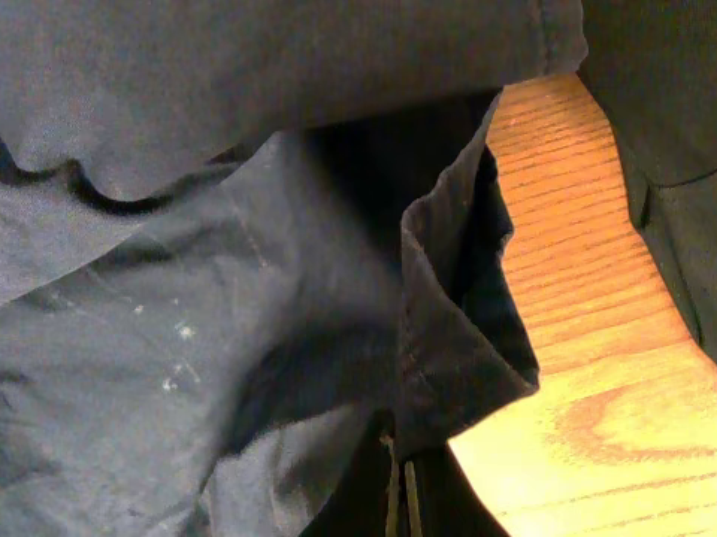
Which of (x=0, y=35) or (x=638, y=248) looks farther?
(x=638, y=248)

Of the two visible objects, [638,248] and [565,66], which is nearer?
[565,66]

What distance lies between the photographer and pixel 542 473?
0.22 m

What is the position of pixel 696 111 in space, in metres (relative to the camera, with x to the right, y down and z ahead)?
(0.126, -0.059, 0.170)

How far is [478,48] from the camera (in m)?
0.16

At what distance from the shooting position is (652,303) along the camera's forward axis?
198 millimetres

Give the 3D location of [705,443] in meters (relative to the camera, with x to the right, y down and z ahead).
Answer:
(0.167, 0.084, 0.218)

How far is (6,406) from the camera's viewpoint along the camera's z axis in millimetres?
210

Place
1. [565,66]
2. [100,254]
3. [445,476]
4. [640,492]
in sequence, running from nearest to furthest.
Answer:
[445,476]
[565,66]
[100,254]
[640,492]

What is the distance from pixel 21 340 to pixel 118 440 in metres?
0.06

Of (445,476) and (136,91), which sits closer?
(445,476)

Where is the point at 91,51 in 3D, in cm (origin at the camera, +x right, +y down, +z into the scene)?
(-9.0, -7.4, 17.1)

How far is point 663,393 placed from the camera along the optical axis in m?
0.21

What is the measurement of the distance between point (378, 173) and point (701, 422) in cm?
19.2

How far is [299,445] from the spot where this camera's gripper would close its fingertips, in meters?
0.12

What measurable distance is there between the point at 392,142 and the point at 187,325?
0.11 m

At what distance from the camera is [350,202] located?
181 millimetres

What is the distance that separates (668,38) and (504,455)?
0.590 feet

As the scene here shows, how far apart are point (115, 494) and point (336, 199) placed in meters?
0.17

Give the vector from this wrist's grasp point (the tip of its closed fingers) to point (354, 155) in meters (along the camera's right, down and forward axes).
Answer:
(-0.009, -0.076, 0.083)

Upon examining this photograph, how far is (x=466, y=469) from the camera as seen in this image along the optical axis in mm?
215

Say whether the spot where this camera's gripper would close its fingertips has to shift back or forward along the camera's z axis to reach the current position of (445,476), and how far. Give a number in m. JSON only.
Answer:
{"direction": "back", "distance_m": 0.030}

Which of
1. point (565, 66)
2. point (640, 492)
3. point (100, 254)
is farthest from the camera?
point (640, 492)

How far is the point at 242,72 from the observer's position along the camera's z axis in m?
0.17

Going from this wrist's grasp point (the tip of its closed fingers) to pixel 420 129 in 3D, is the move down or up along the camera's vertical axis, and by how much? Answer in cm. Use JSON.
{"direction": "up", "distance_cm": 8.5}

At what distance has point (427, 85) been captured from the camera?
168mm

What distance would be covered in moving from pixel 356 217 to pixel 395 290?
0.03 metres
